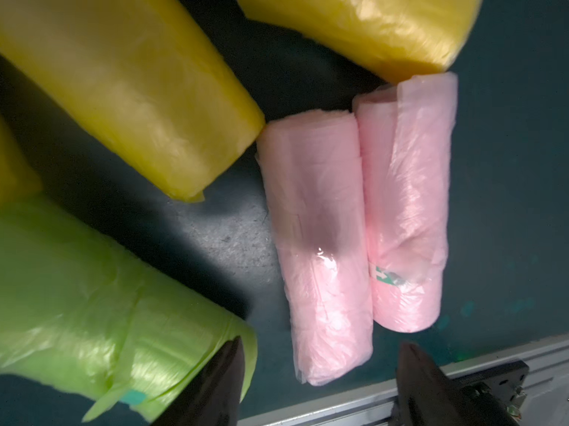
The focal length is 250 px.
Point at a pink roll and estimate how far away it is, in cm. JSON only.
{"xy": [406, 115], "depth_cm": 10.6}
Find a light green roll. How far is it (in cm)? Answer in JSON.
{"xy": [81, 321], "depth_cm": 9.3}
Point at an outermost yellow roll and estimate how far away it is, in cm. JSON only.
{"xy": [123, 59], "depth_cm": 7.4}
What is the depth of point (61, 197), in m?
0.115
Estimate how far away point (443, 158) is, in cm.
12.1
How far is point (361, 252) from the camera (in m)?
0.137
